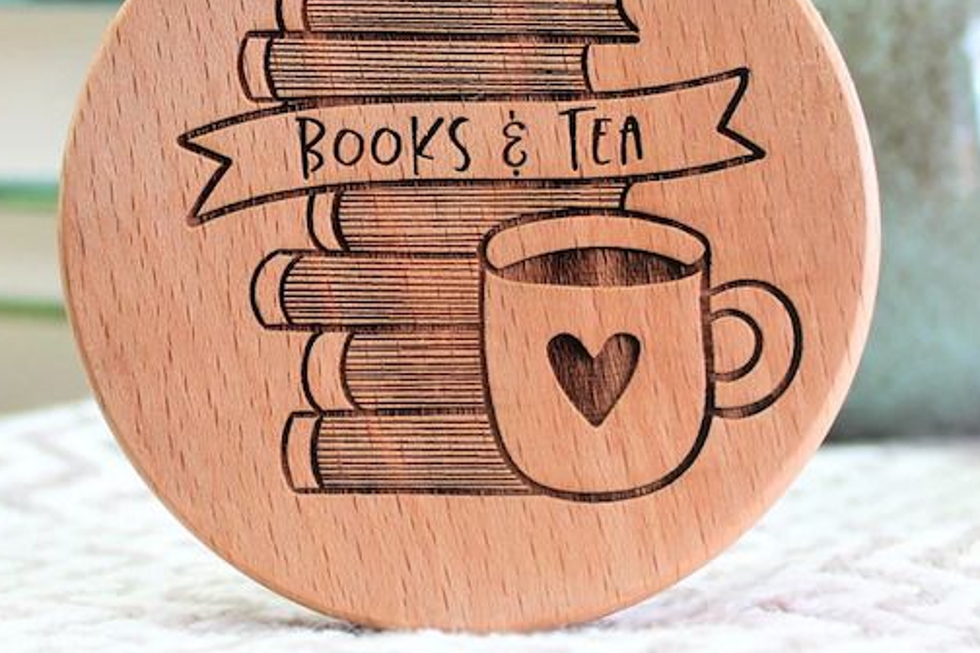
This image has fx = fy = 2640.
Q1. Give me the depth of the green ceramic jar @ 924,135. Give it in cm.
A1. 41 cm

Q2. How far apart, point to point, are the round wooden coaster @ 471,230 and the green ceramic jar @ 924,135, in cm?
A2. 12 cm

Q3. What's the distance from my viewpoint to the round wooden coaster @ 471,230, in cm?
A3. 32 cm

